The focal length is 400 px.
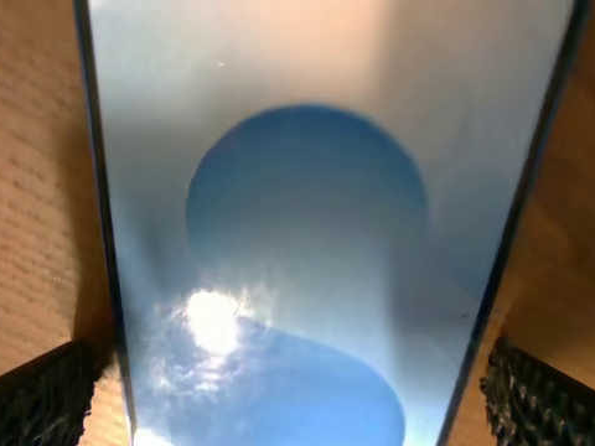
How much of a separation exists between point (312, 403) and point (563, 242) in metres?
0.07

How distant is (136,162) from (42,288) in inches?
1.55

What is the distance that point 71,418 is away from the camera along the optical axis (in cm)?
8.6

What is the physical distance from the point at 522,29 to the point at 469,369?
0.07 m

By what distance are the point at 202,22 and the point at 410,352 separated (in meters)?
0.08

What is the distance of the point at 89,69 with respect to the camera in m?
0.07

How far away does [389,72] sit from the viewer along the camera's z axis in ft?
0.22

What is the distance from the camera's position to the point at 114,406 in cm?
10.1

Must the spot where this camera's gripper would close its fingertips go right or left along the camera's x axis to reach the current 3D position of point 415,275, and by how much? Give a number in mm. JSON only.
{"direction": "right", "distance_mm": 26}

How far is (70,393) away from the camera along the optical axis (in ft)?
0.28

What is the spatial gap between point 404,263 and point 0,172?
8.1 cm

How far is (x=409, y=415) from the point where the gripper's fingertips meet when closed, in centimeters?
3.2

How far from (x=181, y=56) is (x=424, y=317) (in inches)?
2.74

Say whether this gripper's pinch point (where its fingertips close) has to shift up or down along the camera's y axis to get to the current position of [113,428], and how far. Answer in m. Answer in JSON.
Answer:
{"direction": "down", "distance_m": 0.020}

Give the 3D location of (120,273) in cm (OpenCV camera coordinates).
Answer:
(-3.7, 1.0, 8.3)

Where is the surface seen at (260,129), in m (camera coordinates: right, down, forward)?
(-0.006, -0.016, 0.069)

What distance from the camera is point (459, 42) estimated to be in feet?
0.22

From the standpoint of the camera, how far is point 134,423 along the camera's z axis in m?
0.10

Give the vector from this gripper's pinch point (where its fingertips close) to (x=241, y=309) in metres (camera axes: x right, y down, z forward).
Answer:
(-0.010, -0.016, -0.012)

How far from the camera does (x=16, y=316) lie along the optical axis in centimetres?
9.0

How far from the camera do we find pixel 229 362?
89 mm

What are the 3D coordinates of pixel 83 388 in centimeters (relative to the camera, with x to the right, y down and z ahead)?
(-4.9, 3.8, 9.1)
